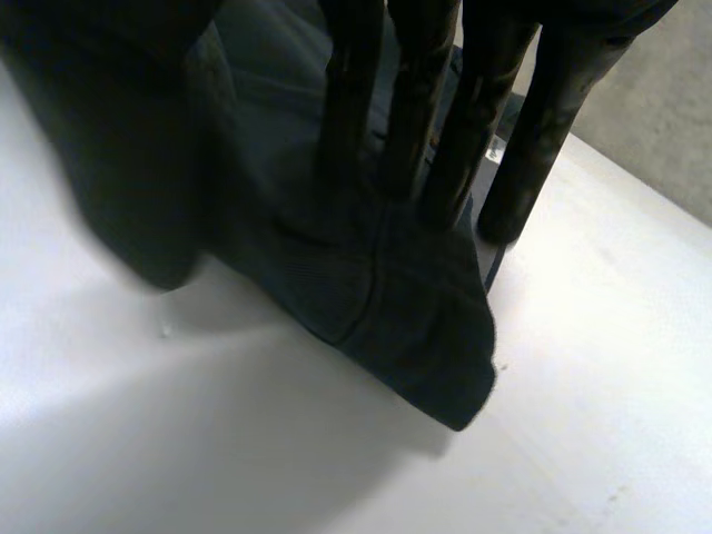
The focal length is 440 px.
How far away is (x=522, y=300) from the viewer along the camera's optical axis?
344 millimetres

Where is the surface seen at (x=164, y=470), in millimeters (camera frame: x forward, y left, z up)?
(206, 89, -98)

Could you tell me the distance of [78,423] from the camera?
0.682 ft

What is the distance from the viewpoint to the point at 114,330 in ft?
0.783

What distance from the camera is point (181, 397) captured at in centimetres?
22.8

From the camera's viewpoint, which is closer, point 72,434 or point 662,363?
point 72,434

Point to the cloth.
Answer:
(399, 299)

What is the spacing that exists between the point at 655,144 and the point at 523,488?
488 mm

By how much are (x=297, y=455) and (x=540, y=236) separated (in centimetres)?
29.4

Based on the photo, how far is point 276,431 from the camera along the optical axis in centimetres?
23.2

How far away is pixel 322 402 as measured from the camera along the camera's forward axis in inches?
9.77

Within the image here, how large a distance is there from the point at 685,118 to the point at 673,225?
136mm

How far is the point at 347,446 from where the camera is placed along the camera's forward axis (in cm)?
23.7

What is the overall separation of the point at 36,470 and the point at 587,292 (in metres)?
0.391

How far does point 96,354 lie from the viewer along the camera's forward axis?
0.751ft

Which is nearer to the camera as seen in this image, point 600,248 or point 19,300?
point 19,300

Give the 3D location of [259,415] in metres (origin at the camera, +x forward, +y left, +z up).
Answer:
(0.234, 0.049, -0.081)

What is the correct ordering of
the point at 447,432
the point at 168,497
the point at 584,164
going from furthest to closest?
the point at 584,164 → the point at 447,432 → the point at 168,497
